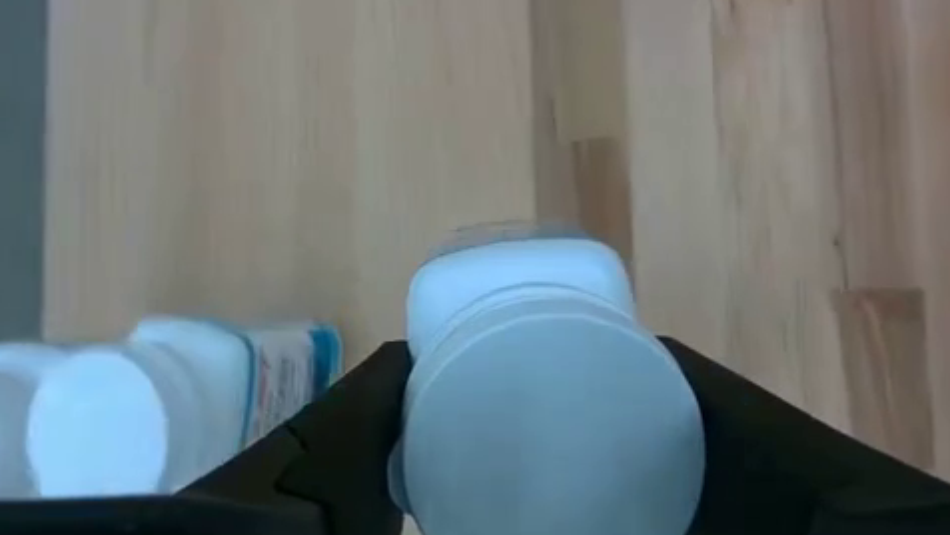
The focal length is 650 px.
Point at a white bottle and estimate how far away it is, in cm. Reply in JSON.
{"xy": [547, 462], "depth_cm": 8.0}
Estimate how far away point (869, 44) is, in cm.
31.5
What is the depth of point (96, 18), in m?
0.253
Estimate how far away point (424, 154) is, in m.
0.214
